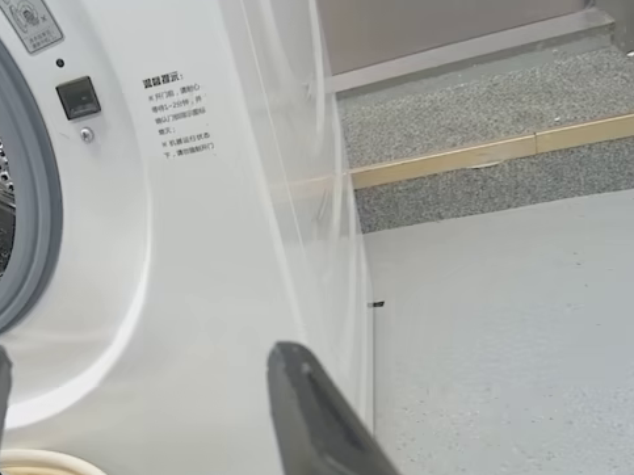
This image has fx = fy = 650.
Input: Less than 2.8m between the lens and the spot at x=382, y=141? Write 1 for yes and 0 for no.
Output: 1
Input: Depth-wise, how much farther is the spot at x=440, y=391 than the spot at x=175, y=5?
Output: 0.474m
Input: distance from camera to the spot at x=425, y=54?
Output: 1.314m
